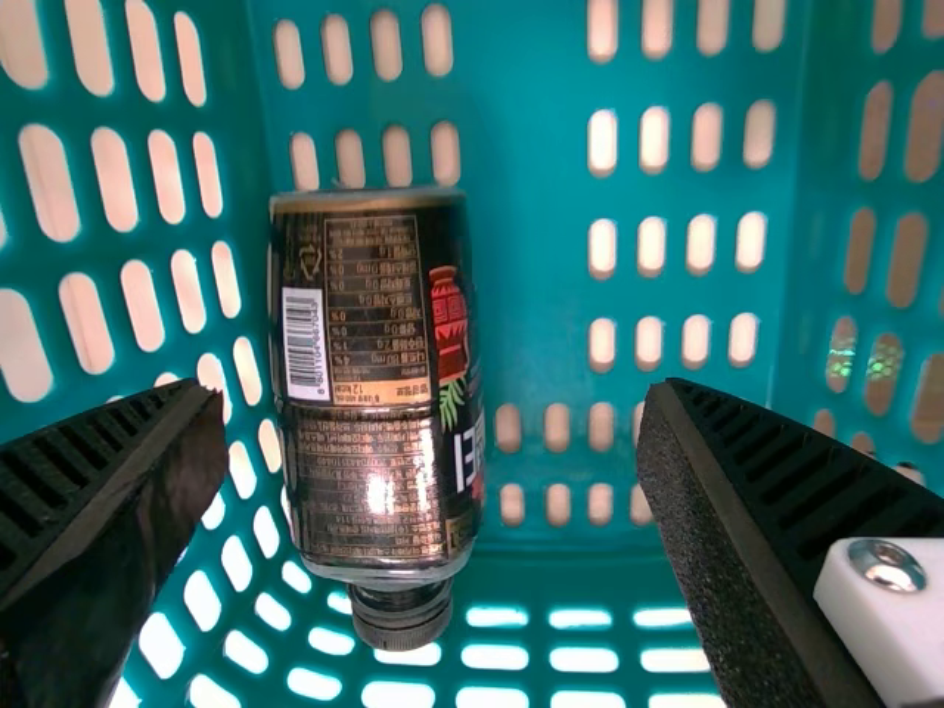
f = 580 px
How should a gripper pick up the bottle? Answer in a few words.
Grip firmly around its body.
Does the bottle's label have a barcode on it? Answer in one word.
Yes
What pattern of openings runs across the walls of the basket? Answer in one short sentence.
The walls have rows of elongated slots with rounded ends.
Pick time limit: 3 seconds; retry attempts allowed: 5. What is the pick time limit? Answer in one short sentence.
The pick time limit is 3 seconds.
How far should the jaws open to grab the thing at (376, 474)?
Approx. 63 millimeters.
